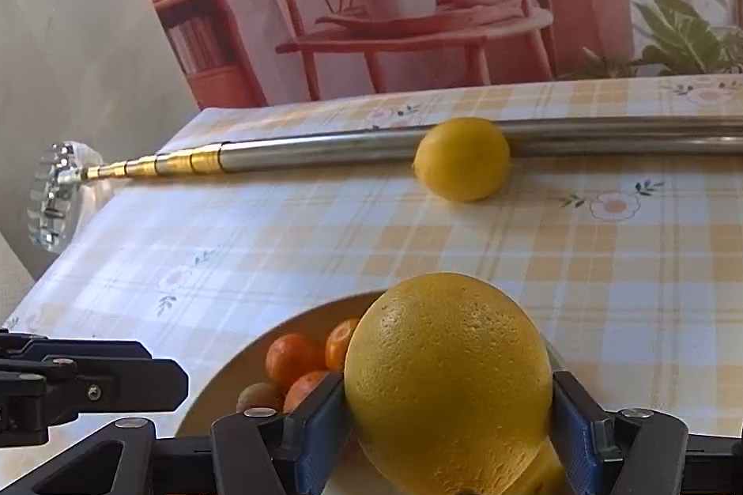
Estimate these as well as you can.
width (the large lemon at (447,371)) - 0.048 metres
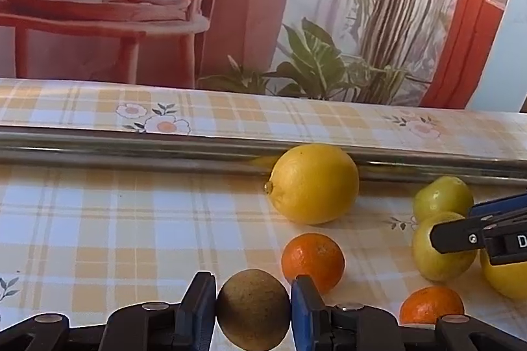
width (the big yellow lemon at (315,183)) - 0.059 metres
